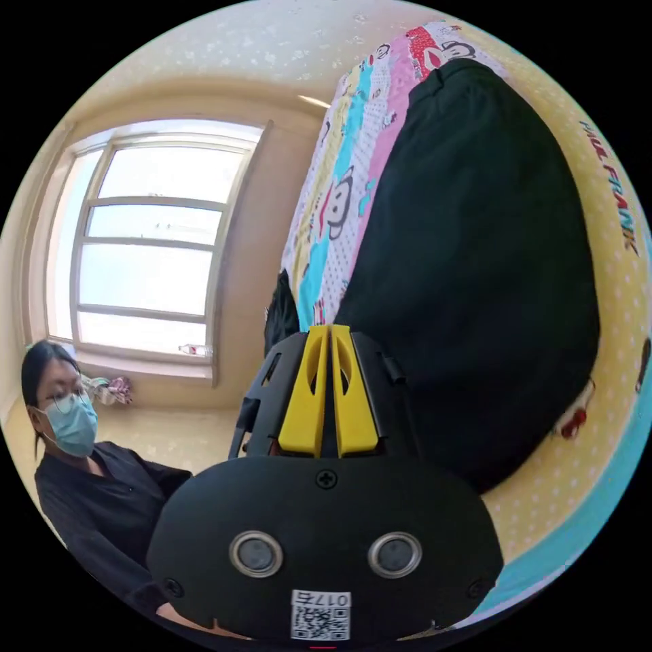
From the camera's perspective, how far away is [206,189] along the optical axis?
988mm

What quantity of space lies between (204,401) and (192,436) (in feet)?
1.036

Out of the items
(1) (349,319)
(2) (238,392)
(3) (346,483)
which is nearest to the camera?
(3) (346,483)

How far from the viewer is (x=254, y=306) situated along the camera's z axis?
48.99 inches

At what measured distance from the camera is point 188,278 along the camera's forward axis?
1159mm

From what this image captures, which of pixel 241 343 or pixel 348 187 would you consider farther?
pixel 241 343

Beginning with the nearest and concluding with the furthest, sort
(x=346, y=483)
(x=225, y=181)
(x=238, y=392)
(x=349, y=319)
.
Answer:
(x=346, y=483) → (x=349, y=319) → (x=225, y=181) → (x=238, y=392)

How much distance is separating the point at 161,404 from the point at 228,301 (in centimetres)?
105.2

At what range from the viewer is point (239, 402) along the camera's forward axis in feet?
4.881

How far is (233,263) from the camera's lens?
1.093m

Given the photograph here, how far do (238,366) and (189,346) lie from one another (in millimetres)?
424

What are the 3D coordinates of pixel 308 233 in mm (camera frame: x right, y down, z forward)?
(-47, -324, 572)

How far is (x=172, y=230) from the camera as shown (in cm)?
98.2

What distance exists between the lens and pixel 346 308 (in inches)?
13.96

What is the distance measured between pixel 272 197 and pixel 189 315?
1035 millimetres

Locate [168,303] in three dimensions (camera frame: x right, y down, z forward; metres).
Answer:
(-1.164, -0.227, 1.146)

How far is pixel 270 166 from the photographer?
0.927 m

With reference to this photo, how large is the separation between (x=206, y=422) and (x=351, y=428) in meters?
1.692

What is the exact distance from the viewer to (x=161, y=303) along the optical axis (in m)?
1.119

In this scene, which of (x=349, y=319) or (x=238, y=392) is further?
(x=238, y=392)

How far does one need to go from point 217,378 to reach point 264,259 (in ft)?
3.147

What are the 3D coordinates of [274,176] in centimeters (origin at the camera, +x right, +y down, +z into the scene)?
(-31.8, -101.1, 96.4)
